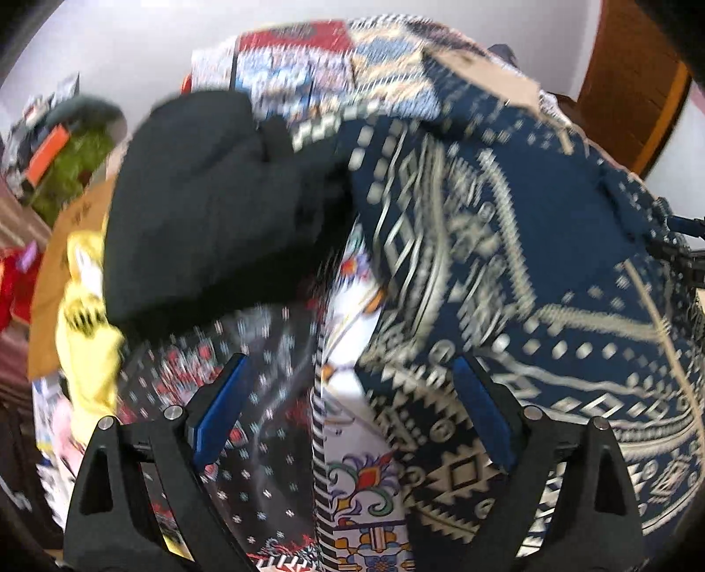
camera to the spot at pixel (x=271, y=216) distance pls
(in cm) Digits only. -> 15.2
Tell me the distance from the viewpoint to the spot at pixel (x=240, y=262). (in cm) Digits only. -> 16.0
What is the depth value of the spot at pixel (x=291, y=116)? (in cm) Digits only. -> 30.0
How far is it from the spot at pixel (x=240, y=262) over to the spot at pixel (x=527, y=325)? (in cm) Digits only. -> 18.2
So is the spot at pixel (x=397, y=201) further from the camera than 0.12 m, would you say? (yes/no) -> yes
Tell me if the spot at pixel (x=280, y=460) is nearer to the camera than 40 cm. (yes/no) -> yes
